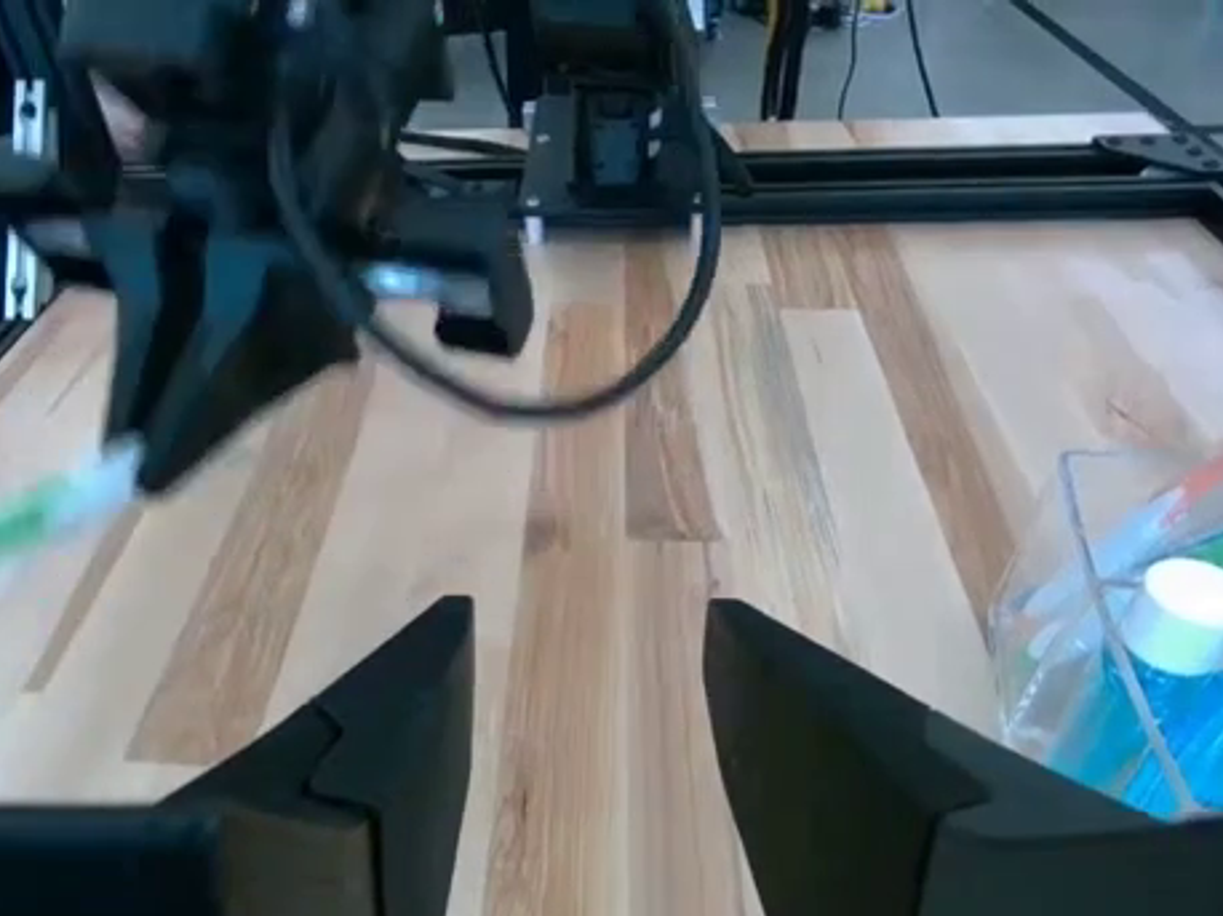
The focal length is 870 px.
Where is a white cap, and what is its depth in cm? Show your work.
Position in the image: (1192, 604)
Edge pixels: (1161, 669), (1214, 564)
Size in pixels = sqrt((1214 - 1161)^2 + (669 - 564)^2) = 118 px
Physical size ≈ 2.9 cm
Depth = focal length * physical size / size in pixels = 870 * 2.9 / 118 = 21.4 cm
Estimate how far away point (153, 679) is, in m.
0.330
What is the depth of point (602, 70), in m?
0.532
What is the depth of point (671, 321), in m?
0.492
